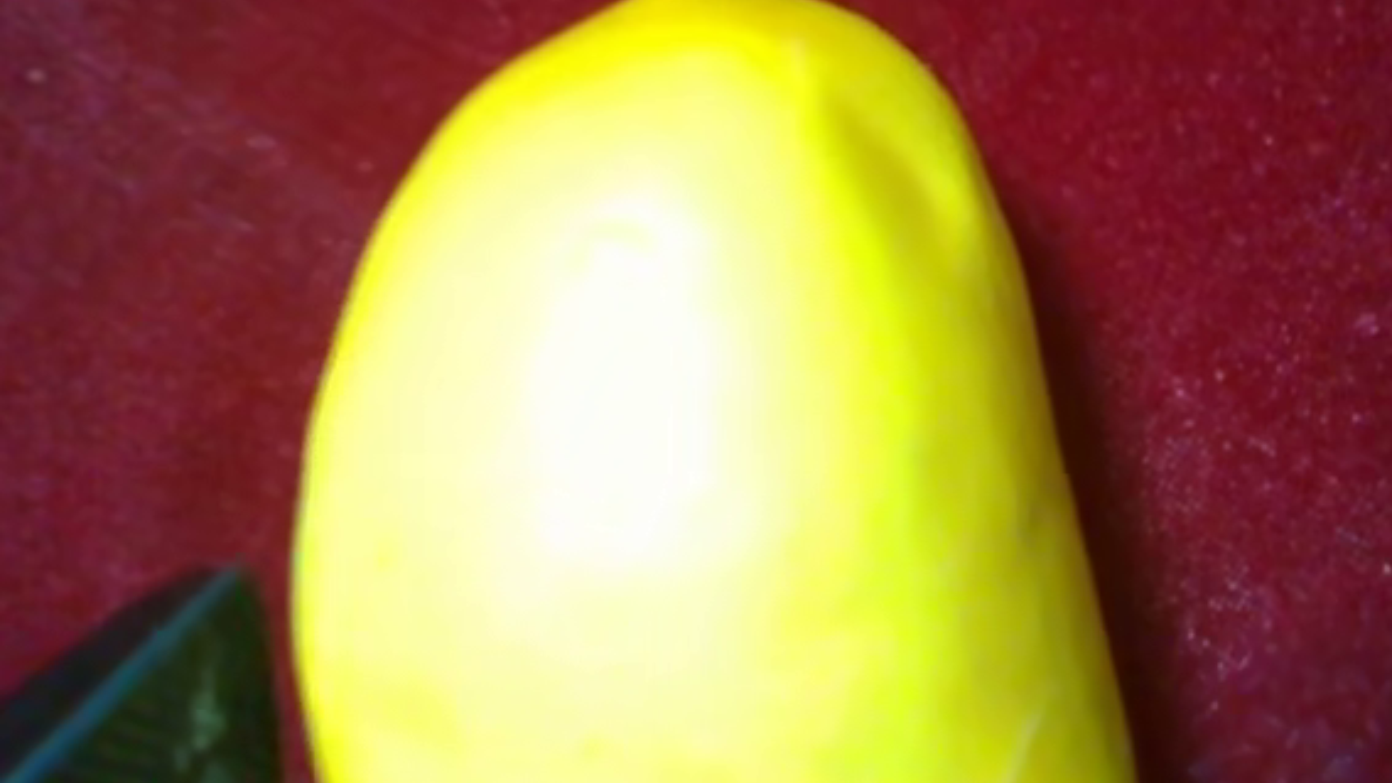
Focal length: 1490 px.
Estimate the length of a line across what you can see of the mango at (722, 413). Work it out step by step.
Actual size ≈ 5.4 cm
Edge pixels: (313, 413), (1049, 413)
Size in pixels = 1049 - 313 = 736 px
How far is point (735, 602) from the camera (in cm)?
9.4
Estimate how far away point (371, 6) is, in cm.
15.0
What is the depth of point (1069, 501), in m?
0.114
